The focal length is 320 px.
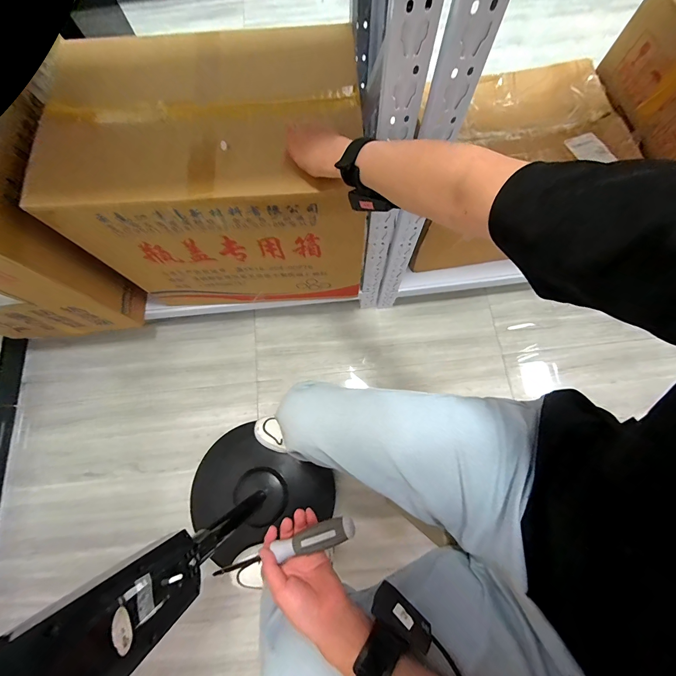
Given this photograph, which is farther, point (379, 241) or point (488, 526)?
point (379, 241)

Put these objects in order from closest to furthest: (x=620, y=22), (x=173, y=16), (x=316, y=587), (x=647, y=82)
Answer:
(x=316, y=587) < (x=647, y=82) < (x=620, y=22) < (x=173, y=16)

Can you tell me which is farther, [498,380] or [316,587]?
[498,380]

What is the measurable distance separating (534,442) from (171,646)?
43.45 inches

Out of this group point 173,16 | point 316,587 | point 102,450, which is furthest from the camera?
point 173,16

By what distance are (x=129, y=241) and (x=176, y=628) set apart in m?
1.028

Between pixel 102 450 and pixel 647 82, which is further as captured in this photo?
pixel 102 450

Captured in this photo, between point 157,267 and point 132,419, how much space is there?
563 mm

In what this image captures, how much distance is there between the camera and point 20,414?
1056 mm

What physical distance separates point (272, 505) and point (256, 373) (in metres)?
0.398

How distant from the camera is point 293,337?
1.095 meters

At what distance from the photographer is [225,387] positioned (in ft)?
3.420

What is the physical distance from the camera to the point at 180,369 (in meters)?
1.072

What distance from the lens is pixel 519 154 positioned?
738 millimetres

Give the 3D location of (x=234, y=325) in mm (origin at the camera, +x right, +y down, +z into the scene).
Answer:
(-358, -42, 1102)

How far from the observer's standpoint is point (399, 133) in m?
0.446

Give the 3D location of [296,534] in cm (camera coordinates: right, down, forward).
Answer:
(-5.5, 26.0, 42.1)

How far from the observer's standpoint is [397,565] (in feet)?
2.774

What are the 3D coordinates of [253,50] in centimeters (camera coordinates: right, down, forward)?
(-15.6, -52.8, 58.5)

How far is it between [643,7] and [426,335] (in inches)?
33.55

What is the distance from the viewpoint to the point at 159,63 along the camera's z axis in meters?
0.604

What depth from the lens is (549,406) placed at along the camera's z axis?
0.449 metres

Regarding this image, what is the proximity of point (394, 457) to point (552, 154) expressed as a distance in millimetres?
759
